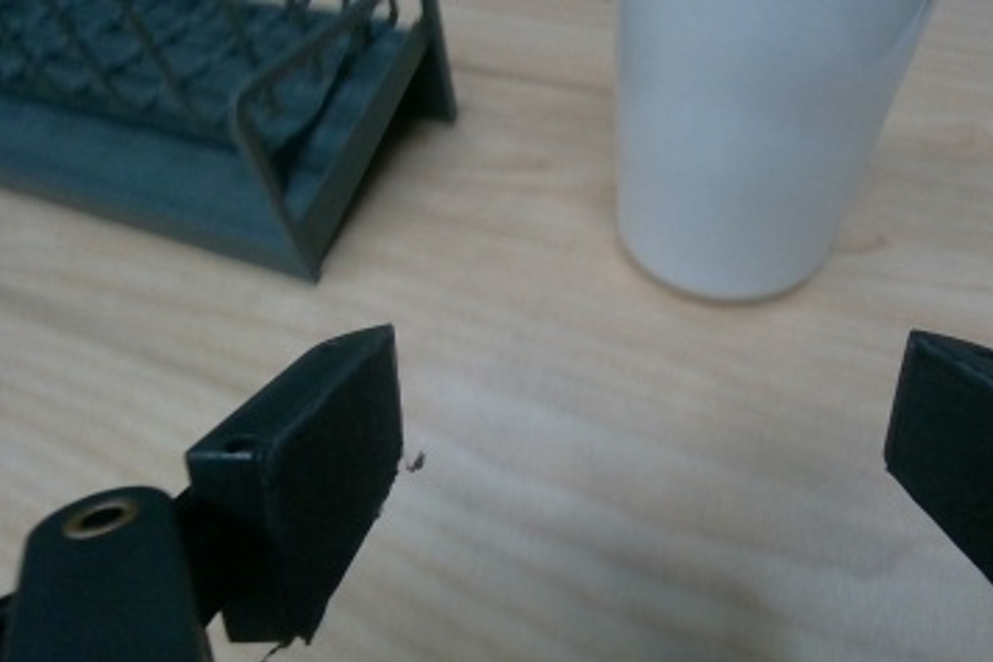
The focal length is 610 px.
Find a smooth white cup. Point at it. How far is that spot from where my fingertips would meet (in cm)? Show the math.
Where the fingertips would meet: at (630, 380), depth ≈ 11.2 cm
Smooth white cup: at (757, 79), depth ≈ 12.2 cm
Ahead = object depth − fingertip depth = 12.2 − 11.2 = 1.0 cm
Right of the fingertips ≈ 2.7 cm
Down from the fingertips ≈ -6.0 cm
Straight-line distance = √(ahead² + right² + down²) = √(1.0² + 2.7² + (-6.0)²) = 6.7 cm
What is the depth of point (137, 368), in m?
0.167
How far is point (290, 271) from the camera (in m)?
0.184
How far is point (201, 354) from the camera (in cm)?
17.0
